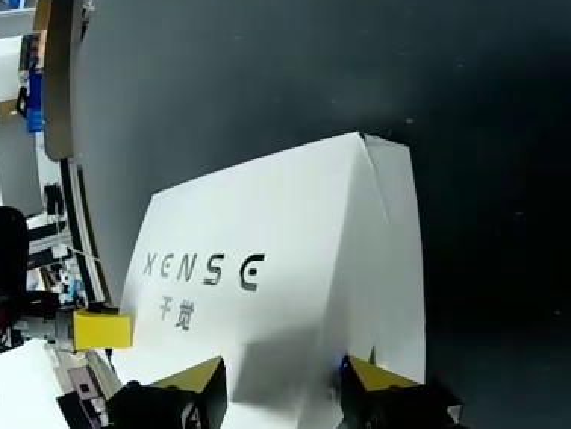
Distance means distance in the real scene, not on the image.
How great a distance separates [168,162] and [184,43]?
124 millimetres

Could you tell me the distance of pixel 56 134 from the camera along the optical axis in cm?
137.3

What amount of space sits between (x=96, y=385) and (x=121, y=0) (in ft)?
10.638

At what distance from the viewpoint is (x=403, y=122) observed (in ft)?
0.470

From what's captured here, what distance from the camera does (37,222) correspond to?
2.308 m

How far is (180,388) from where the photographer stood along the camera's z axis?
8.0 centimetres

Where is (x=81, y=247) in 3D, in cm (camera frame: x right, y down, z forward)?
(-86.5, 11.8, 114.9)

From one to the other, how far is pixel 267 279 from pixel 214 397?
2.01 inches

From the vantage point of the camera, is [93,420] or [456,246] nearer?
[456,246]

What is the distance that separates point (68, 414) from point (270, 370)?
3.418m

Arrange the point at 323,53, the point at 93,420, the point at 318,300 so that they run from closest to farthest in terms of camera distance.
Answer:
the point at 318,300 → the point at 323,53 → the point at 93,420

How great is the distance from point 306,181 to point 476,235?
0.080 meters

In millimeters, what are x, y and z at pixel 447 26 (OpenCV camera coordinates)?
(74, -90, 117)

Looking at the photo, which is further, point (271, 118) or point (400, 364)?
point (271, 118)

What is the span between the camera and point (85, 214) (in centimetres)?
116.0

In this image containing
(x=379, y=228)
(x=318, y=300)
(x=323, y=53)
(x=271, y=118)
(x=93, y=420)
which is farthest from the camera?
(x=93, y=420)

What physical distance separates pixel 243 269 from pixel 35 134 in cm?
319.2

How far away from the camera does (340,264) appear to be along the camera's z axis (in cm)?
10.8

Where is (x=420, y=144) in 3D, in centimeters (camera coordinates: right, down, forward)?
(6.3, -3.4, 13.9)

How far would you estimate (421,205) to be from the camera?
0.143 metres

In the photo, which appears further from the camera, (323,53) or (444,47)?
(323,53)

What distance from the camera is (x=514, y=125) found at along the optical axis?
10.6cm

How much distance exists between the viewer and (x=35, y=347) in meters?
2.258
